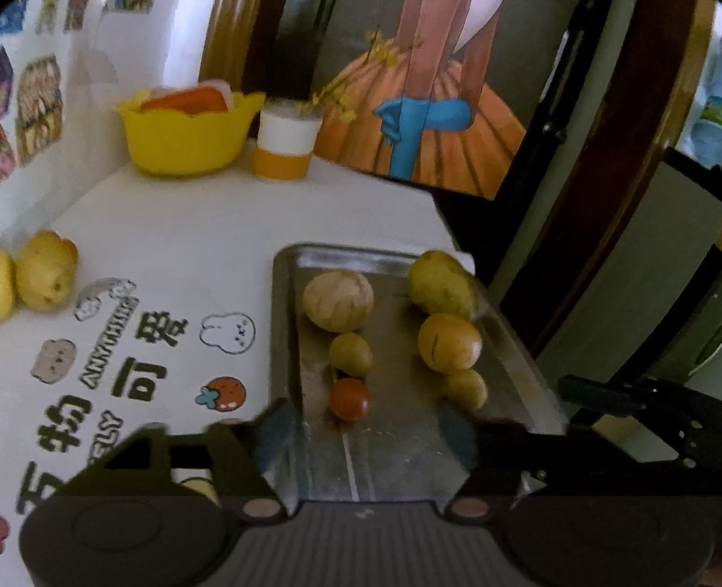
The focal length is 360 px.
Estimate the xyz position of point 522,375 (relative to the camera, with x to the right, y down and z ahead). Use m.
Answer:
(0.132, 0.065, 0.263)

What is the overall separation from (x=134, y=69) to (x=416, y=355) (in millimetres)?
535

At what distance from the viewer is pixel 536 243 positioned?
99.0 cm

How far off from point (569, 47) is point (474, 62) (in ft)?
1.091

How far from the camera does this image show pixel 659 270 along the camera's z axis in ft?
1.759

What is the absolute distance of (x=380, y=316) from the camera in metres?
0.292

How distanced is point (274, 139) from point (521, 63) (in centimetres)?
74.5

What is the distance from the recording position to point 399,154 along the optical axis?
857 mm

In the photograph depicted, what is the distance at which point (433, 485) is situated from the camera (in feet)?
0.600

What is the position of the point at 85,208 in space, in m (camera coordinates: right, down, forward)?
(-0.318, -0.105, 0.311)

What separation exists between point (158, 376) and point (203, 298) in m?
0.081

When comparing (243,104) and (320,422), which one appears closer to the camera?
(320,422)

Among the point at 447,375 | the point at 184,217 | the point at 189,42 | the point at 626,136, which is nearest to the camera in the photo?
the point at 447,375

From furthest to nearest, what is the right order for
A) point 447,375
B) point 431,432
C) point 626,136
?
point 626,136
point 447,375
point 431,432

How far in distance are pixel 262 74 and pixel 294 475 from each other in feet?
2.366

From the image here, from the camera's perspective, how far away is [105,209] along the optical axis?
318 millimetres

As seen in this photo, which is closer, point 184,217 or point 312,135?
point 184,217

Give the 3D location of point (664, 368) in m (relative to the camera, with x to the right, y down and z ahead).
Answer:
(0.601, 0.135, 0.497)

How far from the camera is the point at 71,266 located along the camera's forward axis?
7.83 inches

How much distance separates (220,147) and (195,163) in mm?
38

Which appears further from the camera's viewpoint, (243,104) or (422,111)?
(422,111)

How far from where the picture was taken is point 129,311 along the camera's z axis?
22.5 centimetres

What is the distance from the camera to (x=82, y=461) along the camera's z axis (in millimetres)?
132
